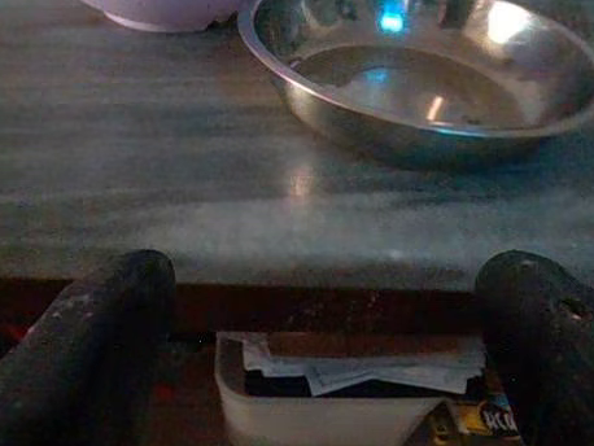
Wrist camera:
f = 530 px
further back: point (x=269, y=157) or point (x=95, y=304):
Point (x=269, y=157).
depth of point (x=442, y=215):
0.17 meters.
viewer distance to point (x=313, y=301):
0.15 meters.
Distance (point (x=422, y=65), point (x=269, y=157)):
0.10 meters.
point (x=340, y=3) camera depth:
0.26 meters.
